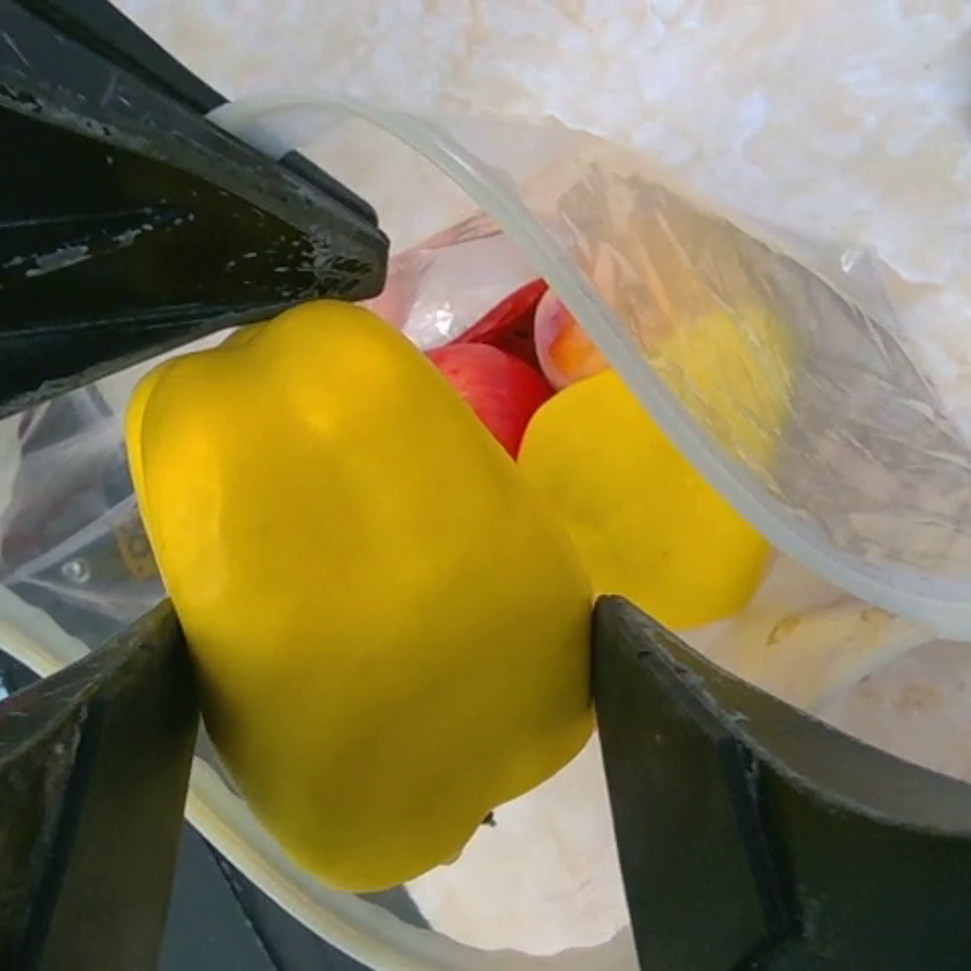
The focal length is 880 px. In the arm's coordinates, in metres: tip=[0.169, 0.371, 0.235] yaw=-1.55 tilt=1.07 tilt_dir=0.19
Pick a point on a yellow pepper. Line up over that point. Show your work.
Yellow pepper: pixel (369, 565)
Where the gripper would land: (401, 612)
Offset right in the picture ~ 0.002 m
Offset up in the picture ~ 0.006 m
Picture right, in the arm's axes = (cos(yaw), sin(yaw)) = (cos(-1.55), sin(-1.55)) = (0.021, -1.000)
Picture up, in the arm's axes = (-sin(yaw), cos(yaw)) = (1.000, 0.021)
Move = offset right * picture right + offset up * picture up = 0.002 * (0.021, -1.000) + 0.006 * (1.000, 0.021) = (0.006, -0.002) m
New position = tip + move = (0.169, 0.371) + (0.006, -0.002) = (0.175, 0.369) m
Distance to move = sqrt(0.006**2 + (-0.002)**2) = 0.006 m
Lined up before the move (within 0.02 m)? 0.006 < 0.02, so yes
